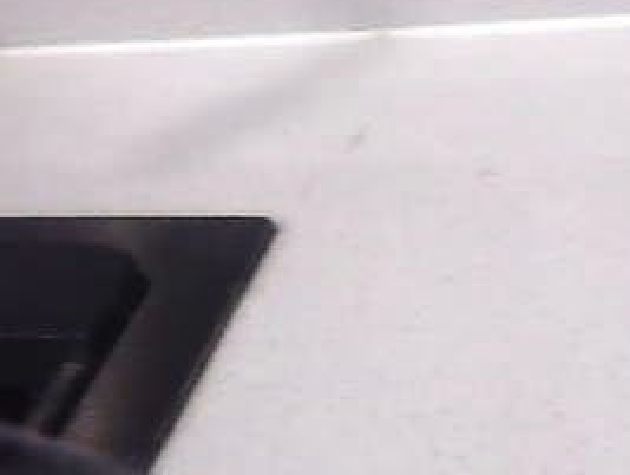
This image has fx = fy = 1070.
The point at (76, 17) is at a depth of 41.4cm.
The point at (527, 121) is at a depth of 31.3cm.
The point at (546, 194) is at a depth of 28.1cm.
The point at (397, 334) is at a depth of 24.9cm.
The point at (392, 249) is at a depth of 27.8cm.
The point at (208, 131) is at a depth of 35.2cm.
